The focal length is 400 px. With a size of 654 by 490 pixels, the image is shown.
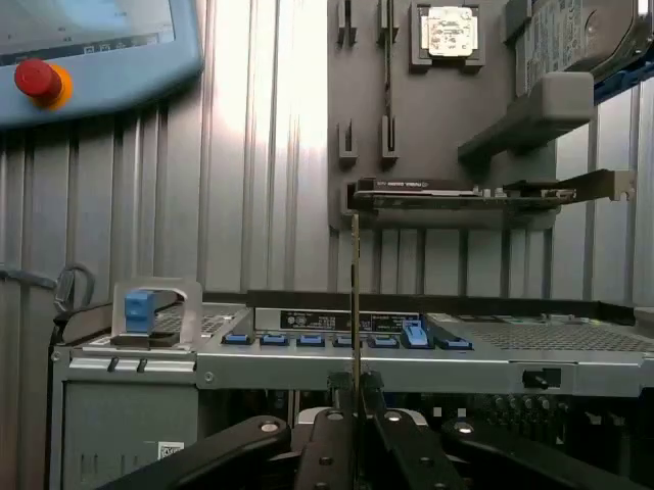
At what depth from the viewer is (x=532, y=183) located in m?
0.301

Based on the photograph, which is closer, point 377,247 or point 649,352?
point 649,352

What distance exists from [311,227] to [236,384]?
18.9cm

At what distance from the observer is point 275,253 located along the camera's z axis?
0.361m

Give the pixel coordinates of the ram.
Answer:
[355, 296]

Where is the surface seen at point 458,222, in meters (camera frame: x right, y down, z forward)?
(0.121, -0.026, 0.367)

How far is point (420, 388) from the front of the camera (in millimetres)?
198

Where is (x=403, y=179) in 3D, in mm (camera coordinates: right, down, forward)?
(56, -51, 290)

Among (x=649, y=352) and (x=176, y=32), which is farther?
(x=176, y=32)

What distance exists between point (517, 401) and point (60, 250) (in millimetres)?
426

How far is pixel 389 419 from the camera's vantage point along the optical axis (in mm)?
106

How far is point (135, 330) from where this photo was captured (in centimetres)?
20.4

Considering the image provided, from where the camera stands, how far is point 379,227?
36.7 centimetres

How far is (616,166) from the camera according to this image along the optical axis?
0.372 metres

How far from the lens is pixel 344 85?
1.179 feet

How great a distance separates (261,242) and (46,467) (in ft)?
0.705

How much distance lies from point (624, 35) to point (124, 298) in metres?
0.318

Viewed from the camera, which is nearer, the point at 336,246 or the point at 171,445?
the point at 171,445
